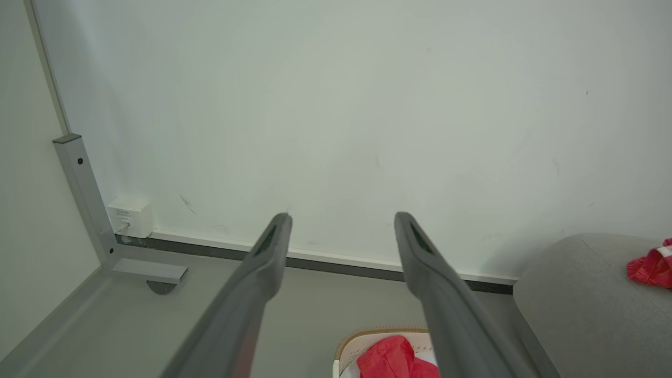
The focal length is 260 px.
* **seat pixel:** (x=577, y=293)
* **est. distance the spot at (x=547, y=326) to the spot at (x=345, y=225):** 516 millimetres.
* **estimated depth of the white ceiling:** Not found.
